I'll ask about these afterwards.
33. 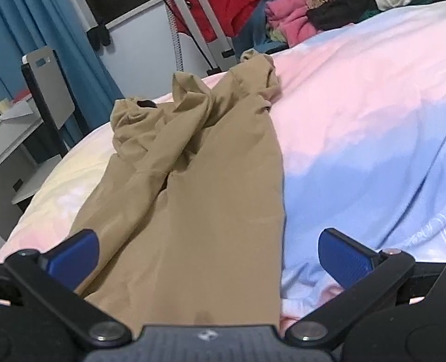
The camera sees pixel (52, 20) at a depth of 146.0 centimeters.
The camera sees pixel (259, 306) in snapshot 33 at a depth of 22.4 centimeters.
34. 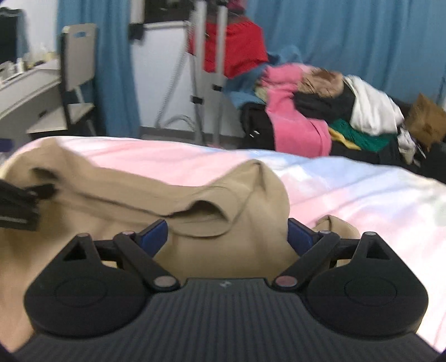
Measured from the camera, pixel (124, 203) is 15.0 centimeters away.
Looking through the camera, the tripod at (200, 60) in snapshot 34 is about 64.6 centimeters away.
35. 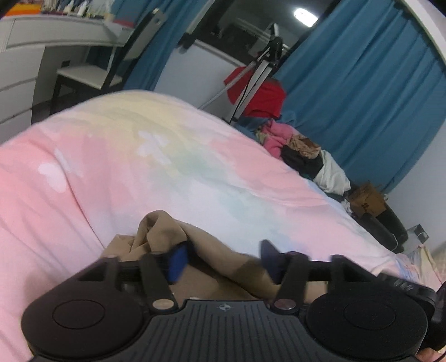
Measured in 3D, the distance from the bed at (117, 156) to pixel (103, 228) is 12.2 centimeters.
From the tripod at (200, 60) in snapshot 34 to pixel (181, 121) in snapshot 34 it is 81.8 centimeters.
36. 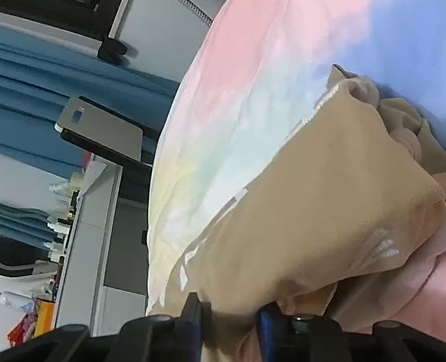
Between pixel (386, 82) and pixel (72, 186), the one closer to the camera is pixel (386, 82).
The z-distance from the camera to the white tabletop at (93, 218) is 149.7 centimeters.
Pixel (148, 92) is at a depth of 176.1 centimeters.
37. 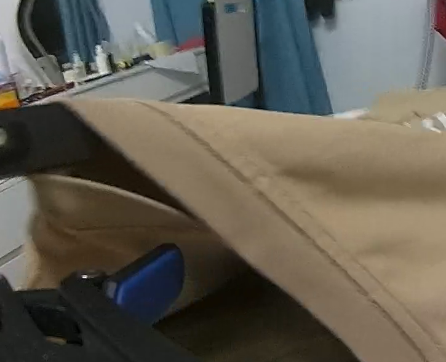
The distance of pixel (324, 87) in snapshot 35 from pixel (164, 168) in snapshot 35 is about 150.2 centimeters.
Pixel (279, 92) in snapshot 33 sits 48.4 centimeters from the camera.
